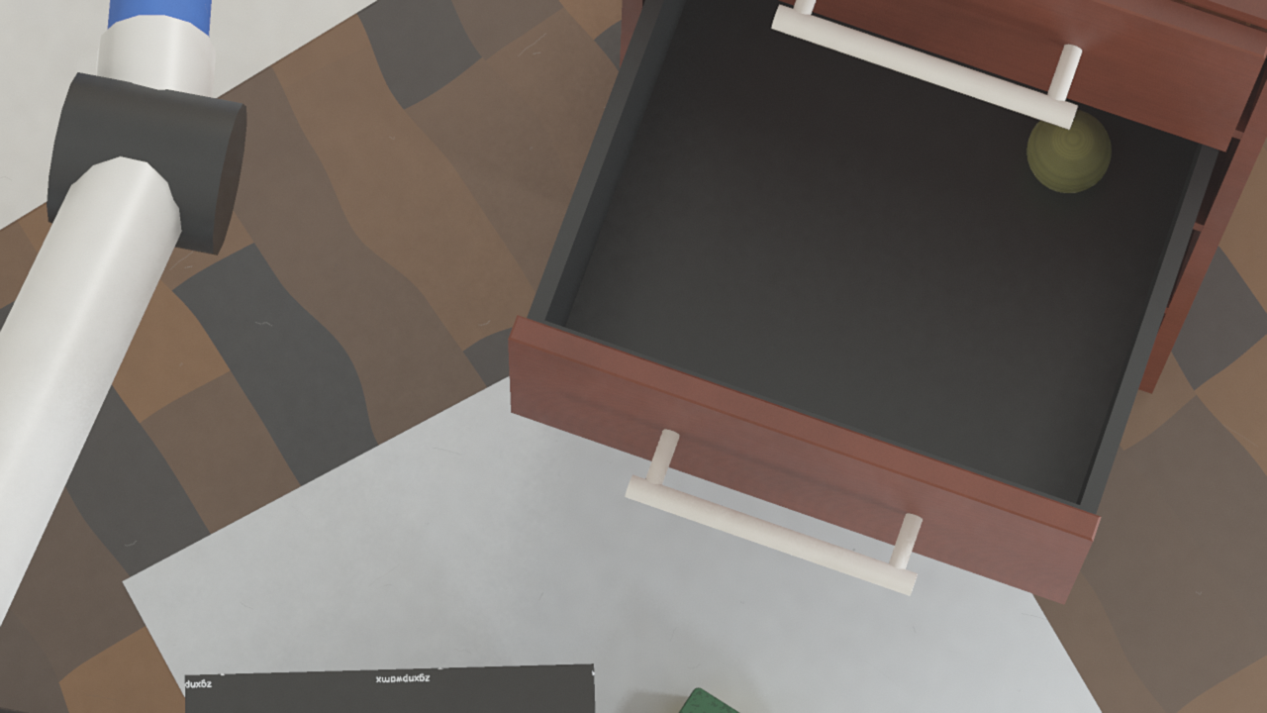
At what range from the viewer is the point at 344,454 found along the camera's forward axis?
8.722 feet

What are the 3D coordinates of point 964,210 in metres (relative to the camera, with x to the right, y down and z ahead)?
(0.157, -0.069, 2.383)

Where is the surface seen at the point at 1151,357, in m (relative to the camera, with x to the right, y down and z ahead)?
(0.270, 0.001, 2.612)

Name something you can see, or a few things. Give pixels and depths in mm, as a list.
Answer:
- ball (1069, 153): 2350 mm

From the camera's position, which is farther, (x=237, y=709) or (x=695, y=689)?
(x=695, y=689)

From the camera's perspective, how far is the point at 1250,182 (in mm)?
2705

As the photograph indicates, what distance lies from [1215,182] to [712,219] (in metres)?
0.24

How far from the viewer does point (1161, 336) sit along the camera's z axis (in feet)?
8.44

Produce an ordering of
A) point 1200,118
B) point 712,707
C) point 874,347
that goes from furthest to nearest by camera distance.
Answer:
point 712,707
point 874,347
point 1200,118

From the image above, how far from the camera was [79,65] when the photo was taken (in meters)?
3.39

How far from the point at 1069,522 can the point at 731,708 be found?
0.43 meters

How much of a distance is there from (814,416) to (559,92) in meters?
0.51

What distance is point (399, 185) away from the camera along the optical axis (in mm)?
2698

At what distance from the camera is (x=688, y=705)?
8.520 ft

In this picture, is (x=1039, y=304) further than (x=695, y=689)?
No

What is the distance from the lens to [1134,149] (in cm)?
239.2

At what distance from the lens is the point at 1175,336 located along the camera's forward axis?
2.56 metres

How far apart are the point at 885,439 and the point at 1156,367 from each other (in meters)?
0.41
